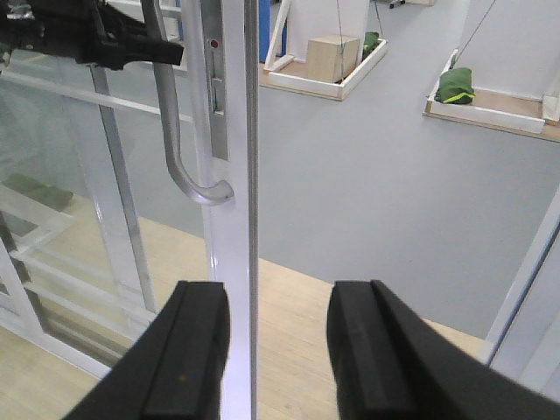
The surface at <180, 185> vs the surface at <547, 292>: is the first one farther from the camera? yes
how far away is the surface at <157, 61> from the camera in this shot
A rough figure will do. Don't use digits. four hundred twenty-seven millimetres
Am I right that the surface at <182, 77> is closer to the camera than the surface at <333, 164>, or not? yes
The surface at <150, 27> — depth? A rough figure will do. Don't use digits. four hundred nine millimetres
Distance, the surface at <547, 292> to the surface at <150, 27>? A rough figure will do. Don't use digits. four hundred fifty millimetres
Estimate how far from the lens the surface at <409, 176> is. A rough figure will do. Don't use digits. two thousand seventy-nine millimetres
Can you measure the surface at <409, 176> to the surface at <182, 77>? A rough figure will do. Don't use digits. one thousand seven hundred forty-two millimetres
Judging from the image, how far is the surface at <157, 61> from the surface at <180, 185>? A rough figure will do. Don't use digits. one hundred sixty millimetres
